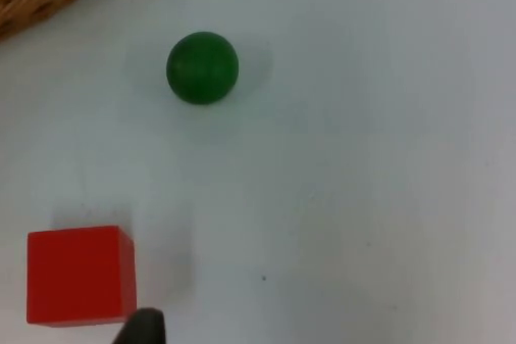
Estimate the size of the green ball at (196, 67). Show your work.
Real span ≈ 4.2 cm
Edge pixels: (166, 67), (238, 67)
Span in the image = 238 − 166 = 72 px
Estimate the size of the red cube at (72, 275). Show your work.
Real span ≈ 5.8 cm
Edge pixels: (28, 278), (134, 273)
Span in the image = √((134 − 28)² + (278 − 273)²) = 106 px
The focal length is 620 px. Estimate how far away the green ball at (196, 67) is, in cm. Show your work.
Depth = focal length × real span ÷ span in the image = 620 × 4.2 ÷ 72 = 36.2 cm
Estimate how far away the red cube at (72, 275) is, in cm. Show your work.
Depth = focal length × real span ÷ span in the image = 620 × 5.8 ÷ 106 = 33.9 cm
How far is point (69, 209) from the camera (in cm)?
38.1
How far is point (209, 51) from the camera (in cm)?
36.0
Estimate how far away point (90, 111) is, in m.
0.398
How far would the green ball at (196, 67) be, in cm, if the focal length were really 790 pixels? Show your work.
Depth = focal length × real span ÷ span in the image = 790 × 4.2 ÷ 72 = 46.1 cm
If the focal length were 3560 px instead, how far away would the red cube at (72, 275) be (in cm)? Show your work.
Depth = focal length × real span ÷ span in the image = 3560 × 5.8 ÷ 106 = 194.8 cm
